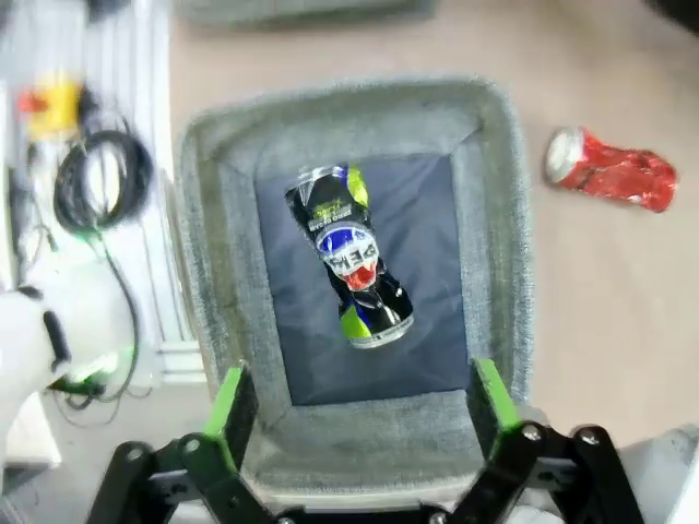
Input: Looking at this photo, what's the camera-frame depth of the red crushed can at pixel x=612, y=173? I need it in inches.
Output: 10.4
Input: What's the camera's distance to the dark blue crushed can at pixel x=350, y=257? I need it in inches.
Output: 10.7
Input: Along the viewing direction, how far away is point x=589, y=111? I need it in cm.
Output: 29.5
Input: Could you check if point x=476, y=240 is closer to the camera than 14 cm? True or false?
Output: False
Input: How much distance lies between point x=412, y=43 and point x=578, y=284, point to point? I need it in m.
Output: 0.260
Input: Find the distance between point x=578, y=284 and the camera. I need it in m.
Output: 0.323
